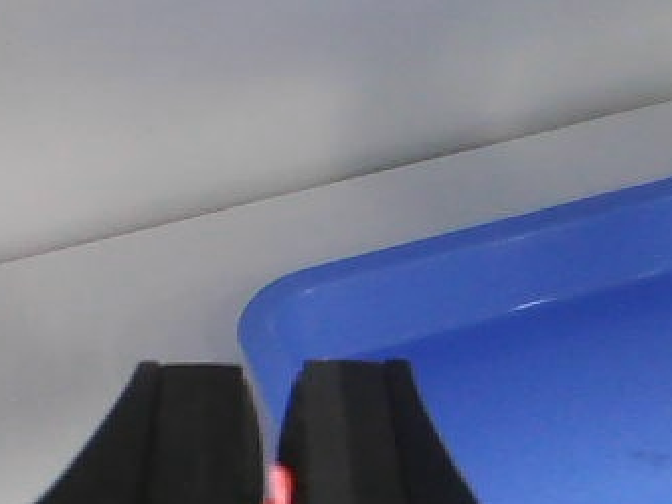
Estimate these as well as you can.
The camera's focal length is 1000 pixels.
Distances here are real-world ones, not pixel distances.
The segment joining pixel x=272, y=502 and pixel x=519, y=19 has a length of 47.5cm.
The segment joining pixel x=602, y=223 and pixel x=191, y=460 has a length of 34.4cm.
From the viewpoint of this photo, pixel x=191, y=460 is 9.5cm away.
Checking pixel x=490, y=381 against pixel x=519, y=19, the one with less depth is pixel x=490, y=381.
The direct distance between pixel x=156, y=51 and pixel x=31, y=136 works out to 7.3cm.
Looking through the camera, pixel x=31, y=136 is about 47.1cm away.
